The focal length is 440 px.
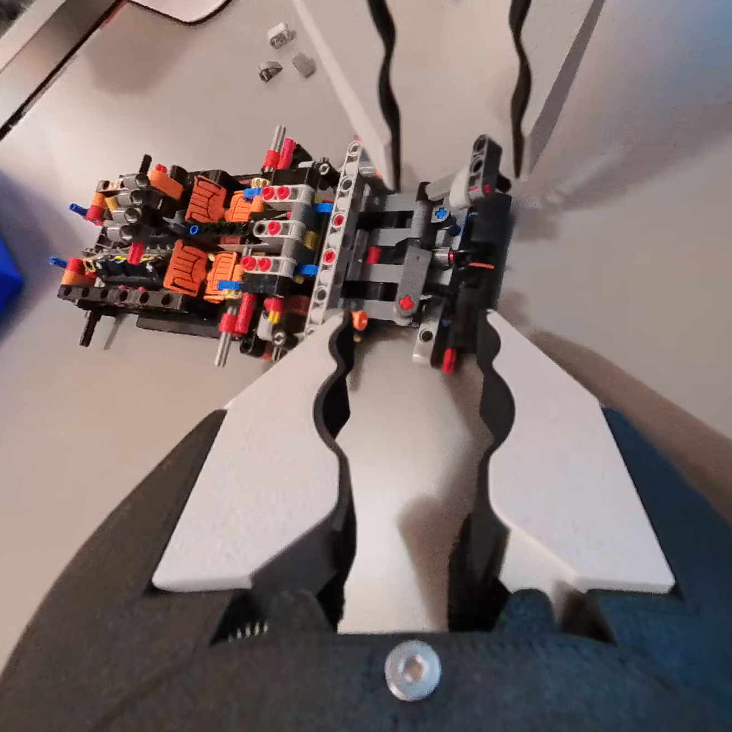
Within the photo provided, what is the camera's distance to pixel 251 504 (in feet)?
0.248

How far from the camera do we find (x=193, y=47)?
0.347 meters

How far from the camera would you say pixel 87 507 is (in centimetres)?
24.2

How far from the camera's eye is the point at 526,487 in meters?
0.073

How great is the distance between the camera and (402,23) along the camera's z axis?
25.4 cm

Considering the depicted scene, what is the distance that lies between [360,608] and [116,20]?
51.5cm

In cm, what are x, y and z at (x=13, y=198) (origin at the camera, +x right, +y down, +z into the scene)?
(-27.4, -13.3, 39.0)

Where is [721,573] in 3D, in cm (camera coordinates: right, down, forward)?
(5.0, 2.9, 5.7)

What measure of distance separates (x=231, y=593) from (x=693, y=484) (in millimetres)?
137

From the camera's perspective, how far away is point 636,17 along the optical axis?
18.6 cm

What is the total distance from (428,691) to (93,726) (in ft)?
0.119

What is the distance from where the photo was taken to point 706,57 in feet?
0.545

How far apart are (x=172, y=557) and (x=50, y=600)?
15mm

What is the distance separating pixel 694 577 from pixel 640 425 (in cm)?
9.5

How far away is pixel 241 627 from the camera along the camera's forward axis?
65 mm

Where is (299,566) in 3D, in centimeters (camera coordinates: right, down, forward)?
(-0.9, 3.1, 6.9)

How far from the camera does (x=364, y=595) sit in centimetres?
16.5
